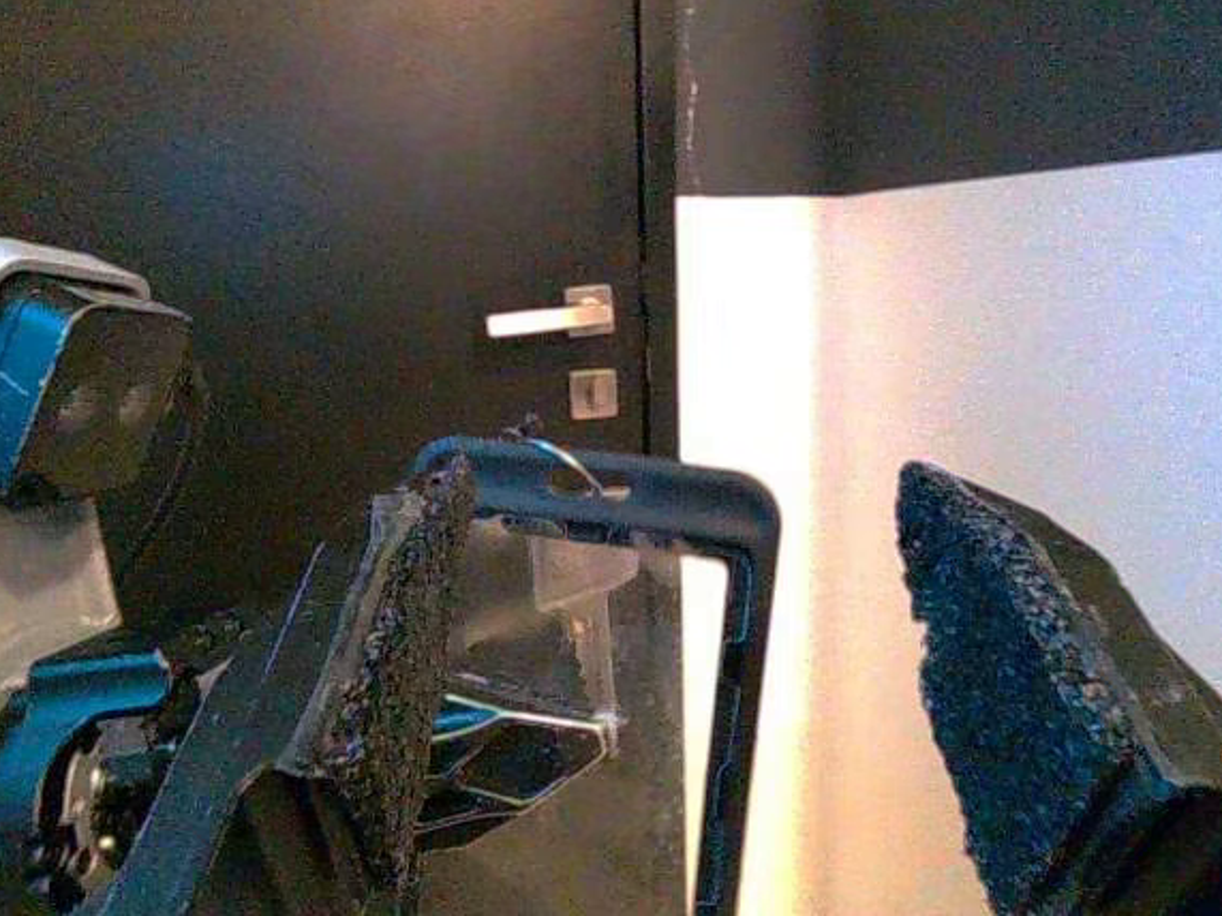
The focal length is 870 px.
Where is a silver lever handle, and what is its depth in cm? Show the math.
Position in the image: (587, 315)
Opposite edges: (485, 321), (613, 308)
Size in pixels = √((613 − 485)² + (321 − 308)²) = 129 px
Real size ≈ 13.2 cm
Depth = focal length × real size ÷ size in pixels = 870 × 13.2 ÷ 129 = 89.0 cm
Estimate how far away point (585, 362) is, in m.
0.91
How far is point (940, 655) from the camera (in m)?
0.10
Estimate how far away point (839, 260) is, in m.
0.97
